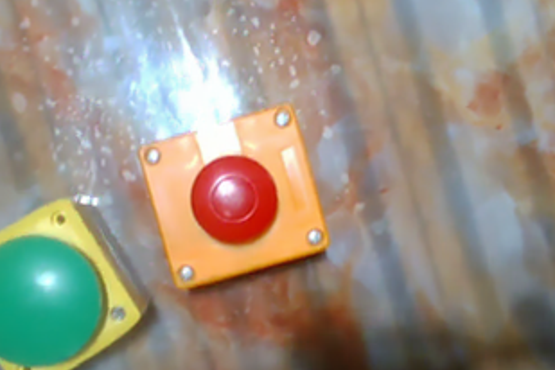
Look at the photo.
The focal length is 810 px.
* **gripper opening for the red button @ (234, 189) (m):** 0.04
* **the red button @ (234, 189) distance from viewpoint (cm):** 37
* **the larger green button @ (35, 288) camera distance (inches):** 14
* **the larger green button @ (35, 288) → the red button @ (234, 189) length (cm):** 10
